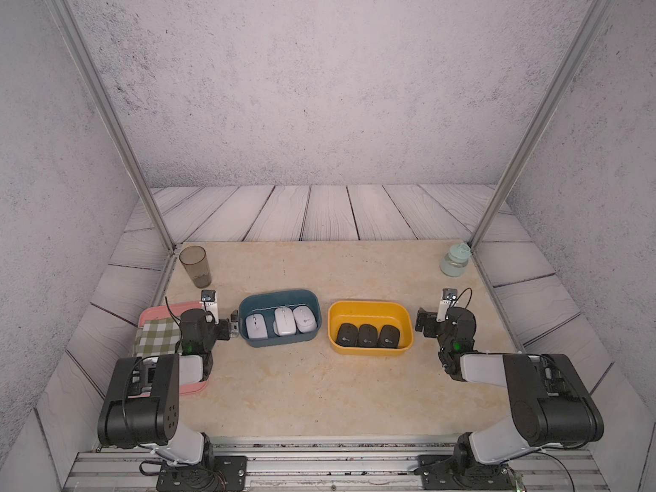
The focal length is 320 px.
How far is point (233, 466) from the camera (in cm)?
74.9
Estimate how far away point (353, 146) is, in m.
0.986
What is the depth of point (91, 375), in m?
0.813
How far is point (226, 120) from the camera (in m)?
0.923
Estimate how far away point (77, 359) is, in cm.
76.4
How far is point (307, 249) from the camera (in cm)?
123.6
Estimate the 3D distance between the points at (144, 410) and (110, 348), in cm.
53.8
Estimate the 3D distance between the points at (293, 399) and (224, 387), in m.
0.195
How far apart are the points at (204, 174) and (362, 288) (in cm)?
65.0
